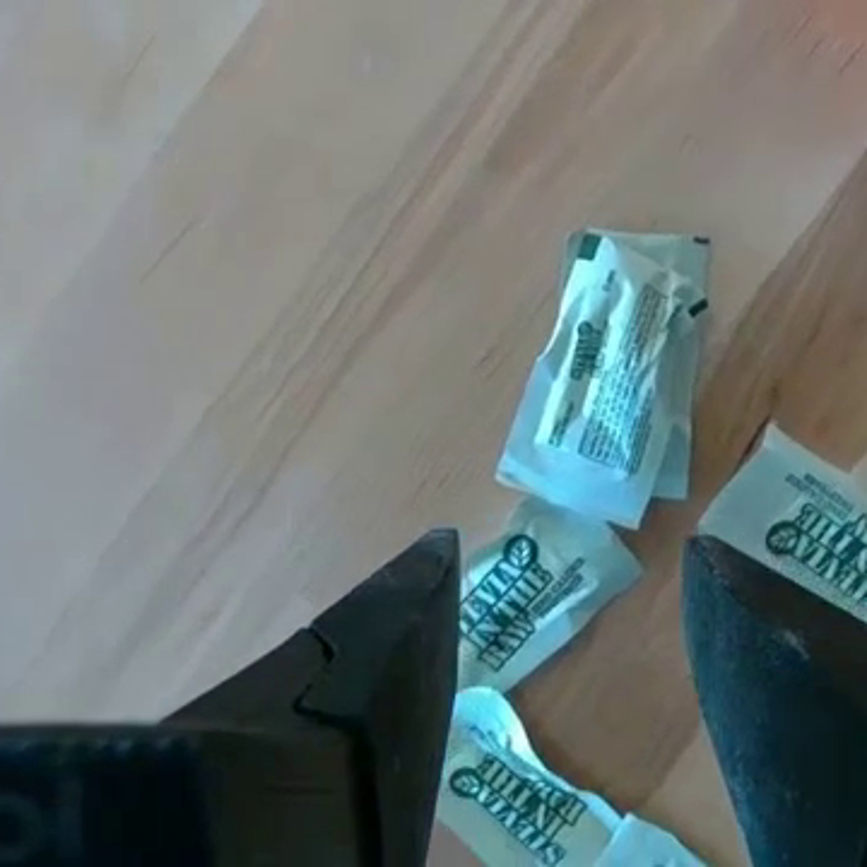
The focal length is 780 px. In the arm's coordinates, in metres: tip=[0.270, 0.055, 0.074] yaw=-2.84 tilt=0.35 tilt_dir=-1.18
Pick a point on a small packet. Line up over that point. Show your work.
Small packet: pixel (557, 567)
Spot straight below the gripper: (566, 522)
Error right in the picture ≈ -0.002 m
Error up in the picture ≈ -0.011 m
Picture right, in the arm's axes = (cos(yaw), sin(yaw)) = (cos(-2.84), sin(-2.84)) = (-0.955, -0.297)
Picture up, in the arm's axes = (-sin(yaw), cos(yaw)) = (0.297, -0.955)
Move = error right × picture right + error up × picture up = -0.002 × (-0.955, -0.297) + (-0.011) × (0.297, -0.955) = (-0.001, 0.011) m
Goal = tip + move = (0.270, 0.055) + (-0.001, 0.011) = (0.269, 0.066) m
Length of the move = √((-0.001)² + 0.011²) = 0.011 m
Already lined up (within 0.02 m)? 0.011 < 0.02, so yes
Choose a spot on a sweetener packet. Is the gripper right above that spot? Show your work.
Sweetener packet: pixel (598, 429)
Spot straight below the gripper: (566, 522)
Error right in the picture ≈ 0.008 m
Error up in the picture ≈ 0.022 m
Picture right, in the arm's axes = (cos(yaw), sin(yaw)) = (cos(-2.84), sin(-2.84)) = (-0.955, -0.297)
Picture up, in the arm's axes = (-sin(yaw), cos(yaw)) = (0.297, -0.955)
Move = error right × picture right + error up × picture up = 0.008 × (-0.955, -0.297) + 0.022 × (0.297, -0.955) = (-0.001, -0.023) m
Goal = tip + move = (0.270, 0.055) + (-0.001, -0.023) = (0.269, 0.032) m
Length of the move = √((-0.001)² + (-0.023)²) = 0.023 m
Lined up (within 0.02 m)? 0.023 ≥ 0.02, so no
